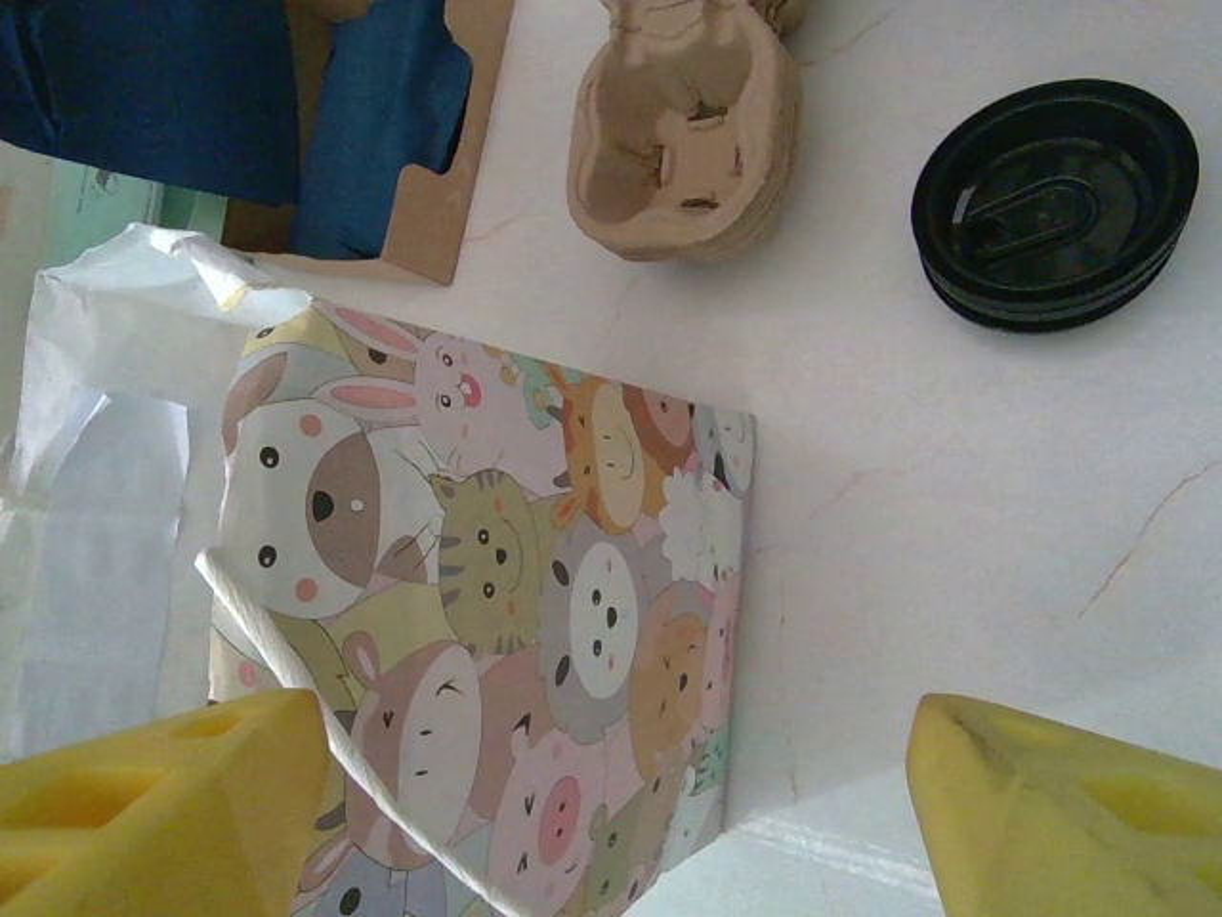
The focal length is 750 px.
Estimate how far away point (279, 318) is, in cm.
17.7
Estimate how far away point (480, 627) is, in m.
0.20
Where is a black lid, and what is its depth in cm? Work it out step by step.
Position in the image: (1054, 201)
Endpoints: (1022, 93), (1096, 318)
Apparent size = √((1096 − 1022)² + (318 − 93)²) = 237 px
Actual size ≈ 9.0 cm
Depth = focal length × actual size ÷ apparent size = 750 × 9.0 ÷ 237 = 28.5 cm
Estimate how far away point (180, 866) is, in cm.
6.5
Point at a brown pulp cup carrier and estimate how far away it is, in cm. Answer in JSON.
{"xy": [684, 125], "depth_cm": 37.2}
